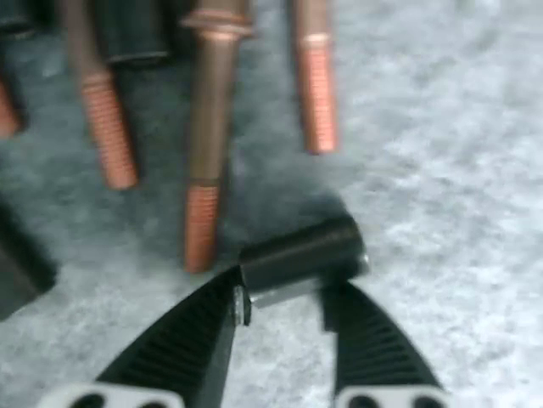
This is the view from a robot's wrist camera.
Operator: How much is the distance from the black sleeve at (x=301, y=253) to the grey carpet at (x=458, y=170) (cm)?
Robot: 4.9
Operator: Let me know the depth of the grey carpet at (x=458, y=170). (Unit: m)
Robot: 0.106
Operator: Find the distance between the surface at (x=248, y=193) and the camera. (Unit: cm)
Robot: 10.9
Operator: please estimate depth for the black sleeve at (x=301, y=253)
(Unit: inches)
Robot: 4.2
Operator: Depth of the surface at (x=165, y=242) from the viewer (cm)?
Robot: 11.4
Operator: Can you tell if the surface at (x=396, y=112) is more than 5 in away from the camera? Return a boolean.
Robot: False
